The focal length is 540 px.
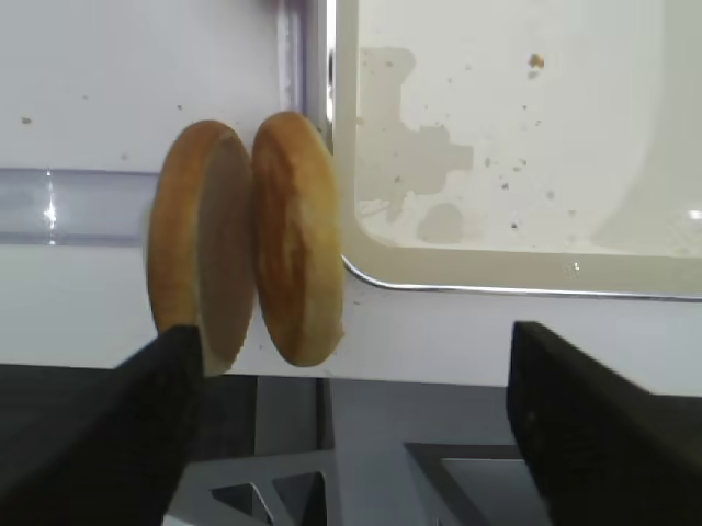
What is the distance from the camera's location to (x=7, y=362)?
0.877 feet

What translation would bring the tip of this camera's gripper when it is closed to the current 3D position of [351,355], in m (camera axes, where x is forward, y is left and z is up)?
(0.141, 0.001, -0.029)

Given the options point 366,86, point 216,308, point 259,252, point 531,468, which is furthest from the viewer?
point 366,86

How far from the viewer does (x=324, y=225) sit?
15.4 cm

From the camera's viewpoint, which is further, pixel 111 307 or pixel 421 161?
pixel 111 307

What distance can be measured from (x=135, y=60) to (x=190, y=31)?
1.03 inches

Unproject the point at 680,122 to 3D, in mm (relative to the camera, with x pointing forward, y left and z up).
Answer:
(223, -135, 48)

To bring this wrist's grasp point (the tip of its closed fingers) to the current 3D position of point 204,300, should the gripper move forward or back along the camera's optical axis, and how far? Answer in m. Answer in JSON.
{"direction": "forward", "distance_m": 0.040}

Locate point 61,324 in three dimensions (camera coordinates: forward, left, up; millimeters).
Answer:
(260, 139, -42)

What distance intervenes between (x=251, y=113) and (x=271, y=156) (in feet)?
0.193

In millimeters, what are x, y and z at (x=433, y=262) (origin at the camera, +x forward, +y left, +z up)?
(236, -36, -11)

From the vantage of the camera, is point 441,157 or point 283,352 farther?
point 441,157

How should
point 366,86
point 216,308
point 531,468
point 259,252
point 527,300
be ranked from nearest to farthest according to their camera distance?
point 531,468 < point 216,308 < point 259,252 < point 366,86 < point 527,300

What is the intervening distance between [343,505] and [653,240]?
0.333 metres

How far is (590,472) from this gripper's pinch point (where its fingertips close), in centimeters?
5.2

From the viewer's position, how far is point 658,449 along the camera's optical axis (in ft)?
0.222

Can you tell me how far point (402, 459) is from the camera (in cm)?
47.8

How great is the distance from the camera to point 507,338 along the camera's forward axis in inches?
10.09

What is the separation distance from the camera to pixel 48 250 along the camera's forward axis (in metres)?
0.248

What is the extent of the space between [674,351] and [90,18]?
0.970ft

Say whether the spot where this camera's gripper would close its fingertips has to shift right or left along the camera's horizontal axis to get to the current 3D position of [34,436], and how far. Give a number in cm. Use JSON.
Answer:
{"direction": "left", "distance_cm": 4.5}

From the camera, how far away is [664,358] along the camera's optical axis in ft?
0.842

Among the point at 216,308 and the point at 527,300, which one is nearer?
the point at 216,308

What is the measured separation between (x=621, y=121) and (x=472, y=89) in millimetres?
63

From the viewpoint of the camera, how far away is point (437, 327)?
0.256m

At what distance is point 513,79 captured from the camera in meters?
0.219

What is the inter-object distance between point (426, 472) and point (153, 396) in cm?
39.9
